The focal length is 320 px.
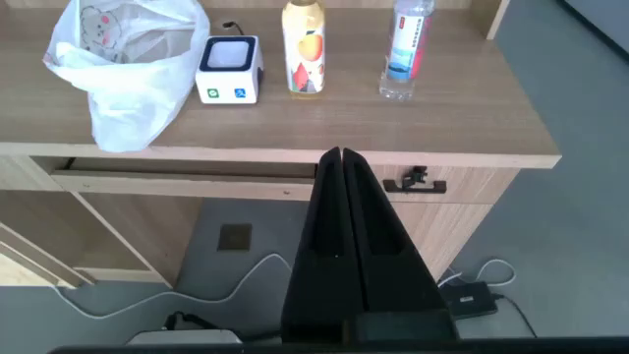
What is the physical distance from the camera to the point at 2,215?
2.517 ft

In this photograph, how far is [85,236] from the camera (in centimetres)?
94.5

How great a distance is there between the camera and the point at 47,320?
912mm

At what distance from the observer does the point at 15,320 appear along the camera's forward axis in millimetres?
911

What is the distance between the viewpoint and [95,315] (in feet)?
3.03

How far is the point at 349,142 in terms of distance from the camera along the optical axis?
1.509ft

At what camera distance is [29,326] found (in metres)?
0.90
